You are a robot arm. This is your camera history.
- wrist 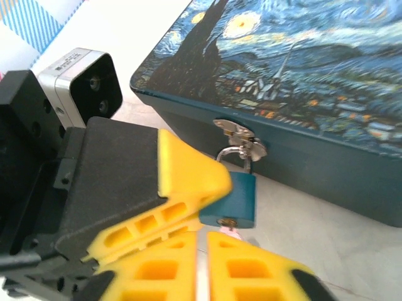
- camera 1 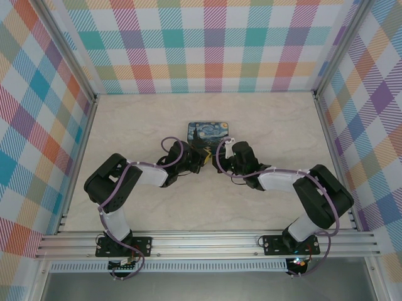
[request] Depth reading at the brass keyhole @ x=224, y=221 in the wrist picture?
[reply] roughly 0.112 m
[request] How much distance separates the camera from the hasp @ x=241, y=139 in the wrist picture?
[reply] roughly 0.128 m
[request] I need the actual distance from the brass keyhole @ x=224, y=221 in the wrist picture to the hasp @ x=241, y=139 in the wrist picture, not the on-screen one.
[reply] roughly 0.043 m
